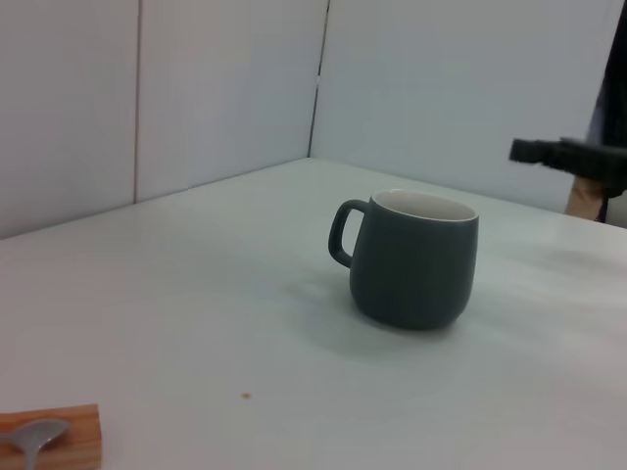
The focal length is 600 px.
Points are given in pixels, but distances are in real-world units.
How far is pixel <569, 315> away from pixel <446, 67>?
49.6 cm

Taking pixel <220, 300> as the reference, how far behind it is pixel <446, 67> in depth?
43.3 cm

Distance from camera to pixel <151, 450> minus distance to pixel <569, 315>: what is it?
-22.0 cm

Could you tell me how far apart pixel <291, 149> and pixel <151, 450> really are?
69.8 cm

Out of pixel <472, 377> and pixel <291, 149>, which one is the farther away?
pixel <291, 149>

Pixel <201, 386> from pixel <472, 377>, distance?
17.8 cm

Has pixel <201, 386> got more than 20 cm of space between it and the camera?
yes

